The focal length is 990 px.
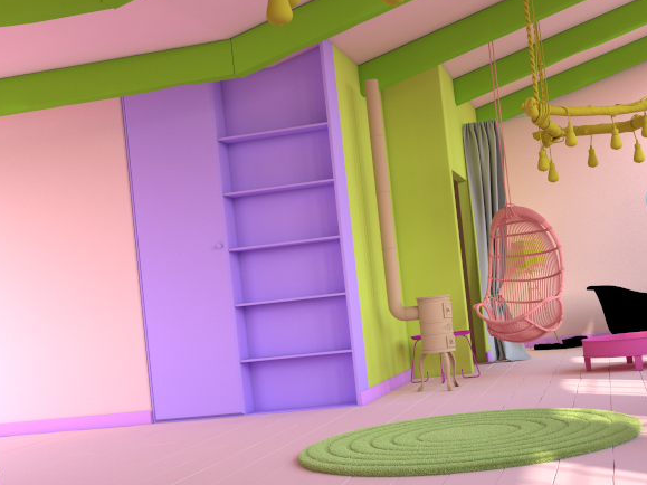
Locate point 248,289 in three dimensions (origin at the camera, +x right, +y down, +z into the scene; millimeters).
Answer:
(-643, 411, 8591)

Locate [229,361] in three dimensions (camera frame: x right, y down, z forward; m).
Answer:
(-0.78, 1.00, 8.35)

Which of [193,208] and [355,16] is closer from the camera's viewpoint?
[355,16]

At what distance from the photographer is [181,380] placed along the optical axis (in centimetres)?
846

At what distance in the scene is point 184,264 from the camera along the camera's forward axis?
8.49 metres

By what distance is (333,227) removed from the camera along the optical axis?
8.40m

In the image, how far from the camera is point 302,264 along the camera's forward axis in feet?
27.8

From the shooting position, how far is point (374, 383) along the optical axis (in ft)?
28.2

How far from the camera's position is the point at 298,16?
7.45 meters

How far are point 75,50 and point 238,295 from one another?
7.86 feet

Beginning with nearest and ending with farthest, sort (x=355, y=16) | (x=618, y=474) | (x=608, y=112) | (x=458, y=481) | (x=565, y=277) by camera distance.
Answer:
(x=618, y=474)
(x=458, y=481)
(x=355, y=16)
(x=608, y=112)
(x=565, y=277)

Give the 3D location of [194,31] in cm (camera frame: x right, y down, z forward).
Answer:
(-93, -153, 733)

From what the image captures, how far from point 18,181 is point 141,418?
2.38 meters

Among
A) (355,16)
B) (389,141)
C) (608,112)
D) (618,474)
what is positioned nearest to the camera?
(618,474)

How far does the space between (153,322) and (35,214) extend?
1.48m

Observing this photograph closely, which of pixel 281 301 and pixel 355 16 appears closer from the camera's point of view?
pixel 355 16

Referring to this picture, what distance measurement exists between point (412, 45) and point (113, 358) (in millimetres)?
3934

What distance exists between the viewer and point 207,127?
8.47 metres

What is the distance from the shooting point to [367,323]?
8.57 meters

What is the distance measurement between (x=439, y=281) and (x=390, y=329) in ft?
3.16

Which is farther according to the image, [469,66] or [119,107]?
[469,66]

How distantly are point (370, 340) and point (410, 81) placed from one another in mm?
3051

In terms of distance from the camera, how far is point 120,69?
309 inches
